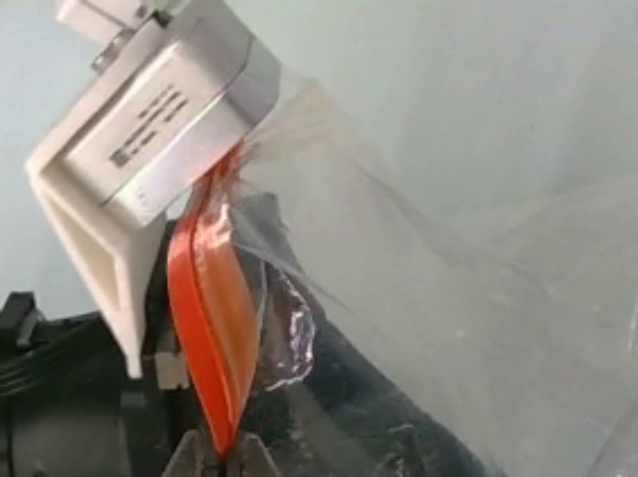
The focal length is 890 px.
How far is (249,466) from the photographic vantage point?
0.396 feet

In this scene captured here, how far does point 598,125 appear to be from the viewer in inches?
14.54

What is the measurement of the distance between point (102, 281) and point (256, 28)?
1.153 feet

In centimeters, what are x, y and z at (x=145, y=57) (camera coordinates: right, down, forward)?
(-3.5, -3.7, 18.0)

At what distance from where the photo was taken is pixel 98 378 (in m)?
0.213

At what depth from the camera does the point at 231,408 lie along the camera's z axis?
0.135 metres

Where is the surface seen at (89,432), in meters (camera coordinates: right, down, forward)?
(-0.057, 0.048, 0.209)

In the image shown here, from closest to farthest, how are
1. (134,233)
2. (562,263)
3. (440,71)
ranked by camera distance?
(134,233), (562,263), (440,71)

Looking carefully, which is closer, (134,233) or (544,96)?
(134,233)

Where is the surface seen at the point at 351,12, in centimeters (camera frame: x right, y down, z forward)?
(1.6, -11.7, 47.5)

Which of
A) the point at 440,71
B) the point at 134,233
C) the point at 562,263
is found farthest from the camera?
the point at 440,71

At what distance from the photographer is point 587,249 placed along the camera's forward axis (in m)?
0.355

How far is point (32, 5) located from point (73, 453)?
22.91 inches

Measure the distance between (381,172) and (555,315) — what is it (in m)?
0.111

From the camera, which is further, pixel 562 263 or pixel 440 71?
pixel 440 71

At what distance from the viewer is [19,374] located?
0.701ft

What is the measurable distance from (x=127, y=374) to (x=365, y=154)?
0.250 meters

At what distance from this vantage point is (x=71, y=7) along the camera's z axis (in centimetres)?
19.7

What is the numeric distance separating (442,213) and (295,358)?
0.784 feet

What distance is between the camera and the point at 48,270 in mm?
585

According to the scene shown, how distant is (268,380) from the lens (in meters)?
0.167
